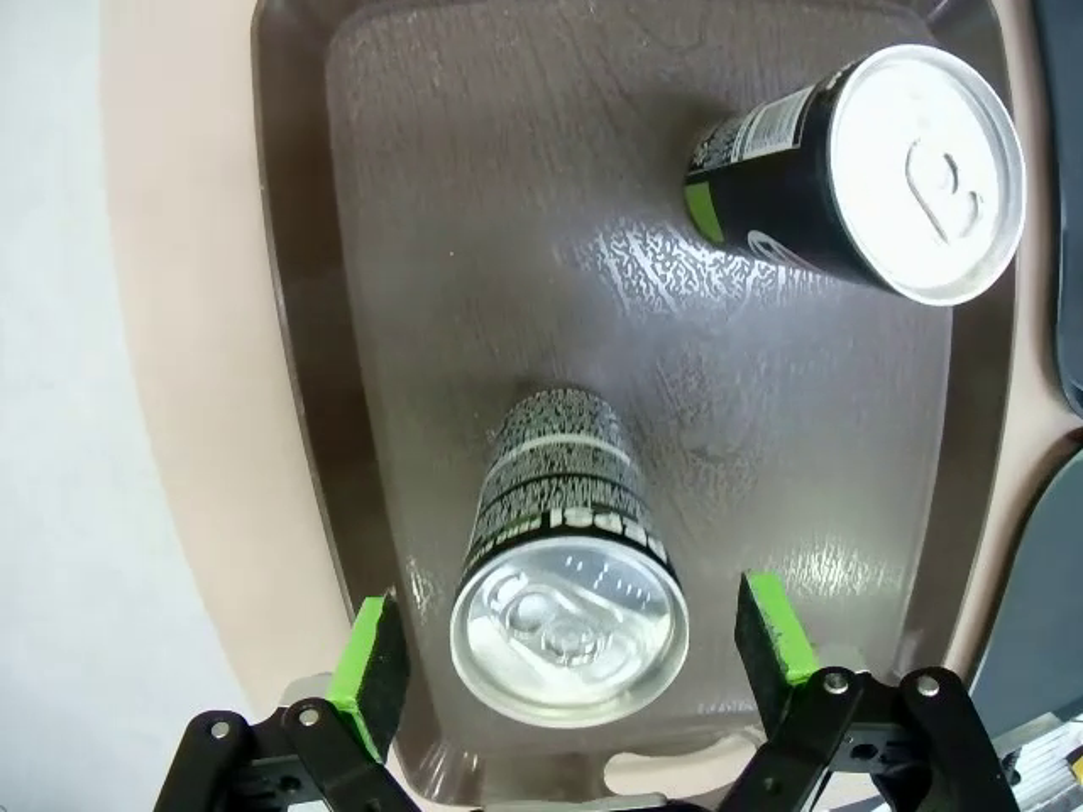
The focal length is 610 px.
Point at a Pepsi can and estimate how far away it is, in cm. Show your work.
Location: (567, 560)
Edge pixels: (453, 601), (651, 529)
Size in pixels = √((651 - 453)² + (601 - 529)²) = 211 px
True size ≈ 4.5 cm
Distance from the camera = focal length × true size / size in pixels = 610 × 4.5 / 211 = 13.0 cm
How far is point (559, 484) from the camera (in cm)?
14.0
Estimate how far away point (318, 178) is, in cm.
19.0
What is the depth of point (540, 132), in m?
0.193
